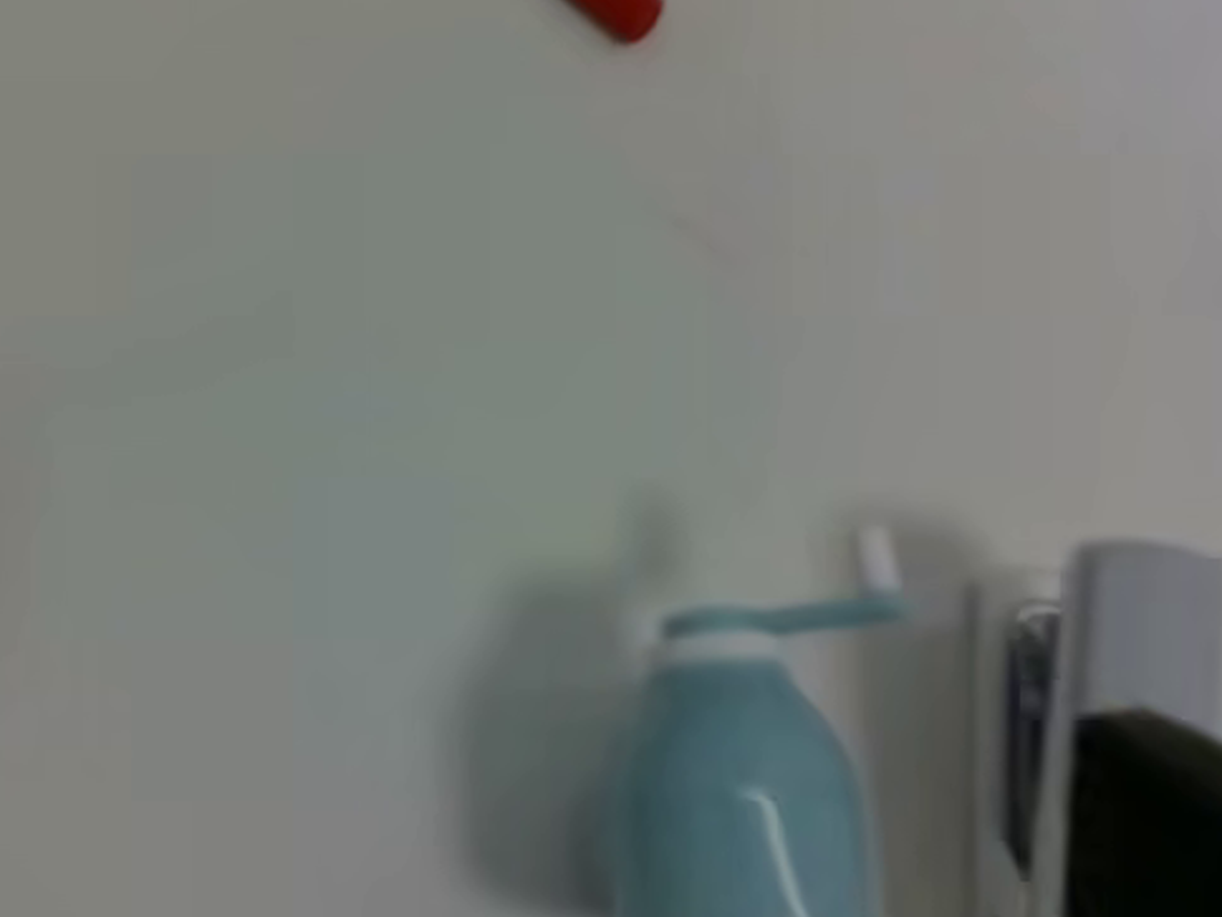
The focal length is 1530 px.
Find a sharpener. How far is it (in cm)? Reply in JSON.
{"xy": [738, 802], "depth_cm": 35.1}
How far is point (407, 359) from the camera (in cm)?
48.5
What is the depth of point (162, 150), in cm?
51.7
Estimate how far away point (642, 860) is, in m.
0.36
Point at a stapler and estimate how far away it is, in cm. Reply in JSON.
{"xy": [1049, 743], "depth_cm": 39.1}
